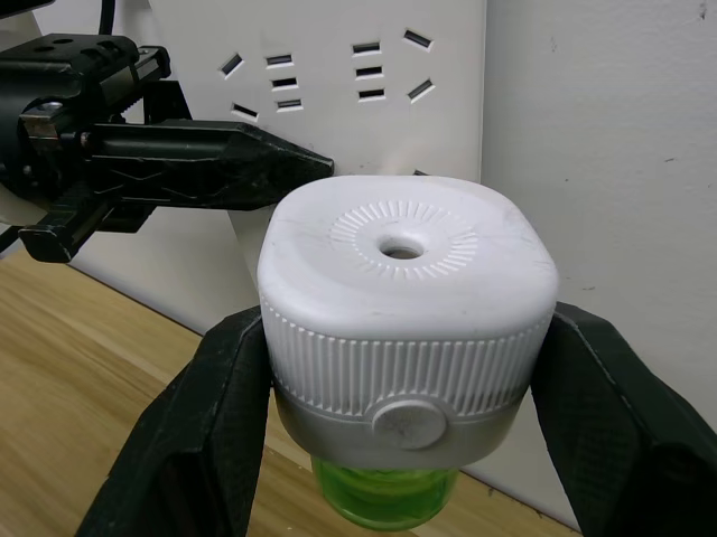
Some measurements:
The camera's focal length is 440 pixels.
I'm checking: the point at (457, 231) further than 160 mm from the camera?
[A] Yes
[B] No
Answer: B
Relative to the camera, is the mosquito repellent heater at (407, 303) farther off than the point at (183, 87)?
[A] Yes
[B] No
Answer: B
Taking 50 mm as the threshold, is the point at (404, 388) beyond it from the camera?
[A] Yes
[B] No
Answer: A
